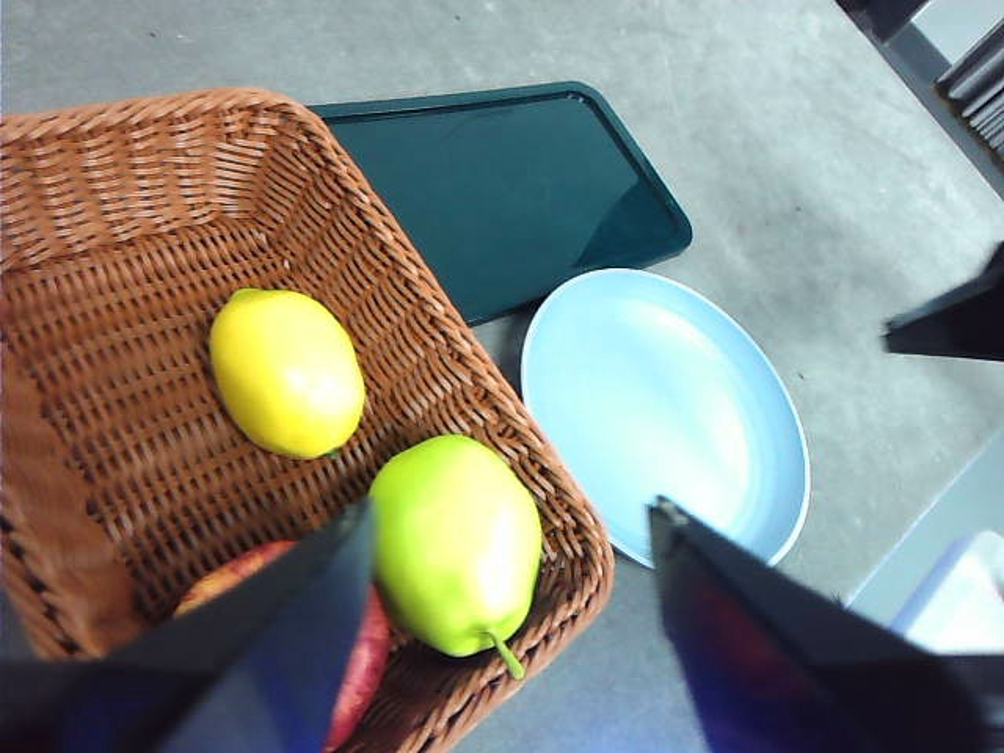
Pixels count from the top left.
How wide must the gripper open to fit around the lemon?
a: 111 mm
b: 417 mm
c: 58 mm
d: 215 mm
c: 58 mm

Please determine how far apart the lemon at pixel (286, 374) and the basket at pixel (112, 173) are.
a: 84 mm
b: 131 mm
b: 131 mm

